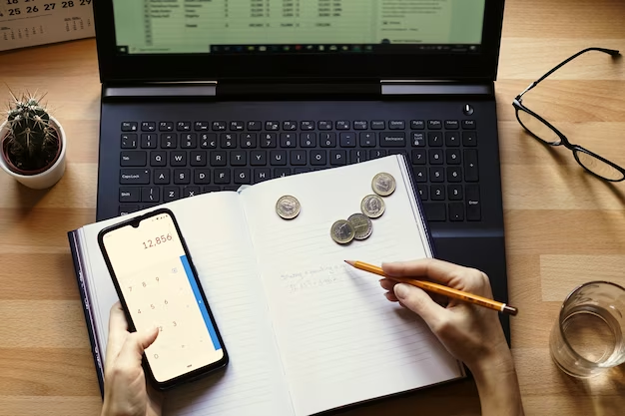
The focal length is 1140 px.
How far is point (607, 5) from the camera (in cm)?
117.6
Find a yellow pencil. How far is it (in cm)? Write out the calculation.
Pixel: (439, 288)
Edge pixels: (345, 260), (517, 312)
Apparent span = √((517 − 345)² + (312 − 260)²) = 180 px
Actual span ≈ 15.7 cm
Depth = focal length × actual span / apparent span = 1140 × 15.7 / 180 = 99.4 cm
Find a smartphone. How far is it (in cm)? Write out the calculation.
Pixel: (164, 298)
Edge pixels: (132, 218), (196, 378)
Apparent span = √((196 − 132)² + (378 − 218)²) = 172 px
Actual span ≈ 15.4 cm
Depth = focal length × actual span / apparent span = 1140 × 15.4 / 172 = 102.1 cm
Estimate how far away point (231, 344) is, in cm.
102.3
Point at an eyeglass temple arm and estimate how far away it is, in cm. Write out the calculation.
Pixel: (566, 62)
Edge pixels: (516, 96), (616, 50)
Apparent span = √((616 − 516)² + (96 − 50)²) = 110 px
Actual span ≈ 11.2 cm
Depth = focal length × actual span / apparent span = 1140 × 11.2 / 110 = 116.1 cm
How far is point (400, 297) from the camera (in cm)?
101.7
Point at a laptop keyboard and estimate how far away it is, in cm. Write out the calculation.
Pixel: (296, 153)
Edge pixels: (122, 156), (475, 159)
Apparent span = √((475 − 122)² + (159 − 156)²) = 353 px
Actual span ≈ 34.0 cm
Depth = focal length × actual span / apparent span = 1140 × 34.0 / 353 = 109.8 cm
